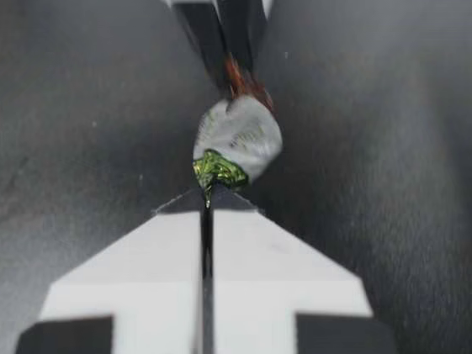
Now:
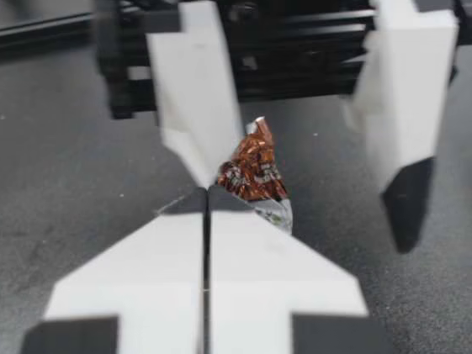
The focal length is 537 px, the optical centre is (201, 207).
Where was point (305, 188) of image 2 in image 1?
[276, 111]
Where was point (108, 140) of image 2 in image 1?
[77, 66]
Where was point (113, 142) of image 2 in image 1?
[82, 68]
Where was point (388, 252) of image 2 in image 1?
[354, 172]
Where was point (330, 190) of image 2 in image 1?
[299, 112]
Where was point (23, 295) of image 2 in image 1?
[3, 226]
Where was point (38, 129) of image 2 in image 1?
[4, 57]
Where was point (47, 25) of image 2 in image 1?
out of view
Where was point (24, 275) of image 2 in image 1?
[3, 207]
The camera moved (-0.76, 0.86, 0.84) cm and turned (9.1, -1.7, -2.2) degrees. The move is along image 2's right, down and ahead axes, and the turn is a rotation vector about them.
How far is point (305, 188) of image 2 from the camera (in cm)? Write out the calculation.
Same point in image 1: (276, 111)
Lens distortion: small
With the camera's turn undone = (276, 111) rotated by (-9.1, 1.7, 2.2) degrees = (293, 200)
Shift in x = 293 - 305 = -12 px
Pixels from centre = 293 - 201 = 92 px
Depth = (focal length * move right - pixels from centre * move ahead) / shift = (537 * (-0.76) - 92 * 0.84) / (-12) = (-408.12 - 77.28) / (-12) = -485.4 / (-12) = 40.4 cm
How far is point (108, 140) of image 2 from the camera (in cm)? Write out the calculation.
Same point in image 1: (77, 66)
Lens distortion: small
With the camera's turn undone = (77, 66) rotated by (-9.1, 1.7, 2.2) degrees = (101, 151)
Shift in y = 151 - 140 = 11 px
Pixels from centre = 151 - 207 = -56 px
Depth = (focal length * move down - pixels from centre * move ahead) / shift = (537 * 0.86 - (-56) * 0.84) / 11 = (461.82 - (-47.04)) / 11 = 508.86 / 11 = 46.3 cm
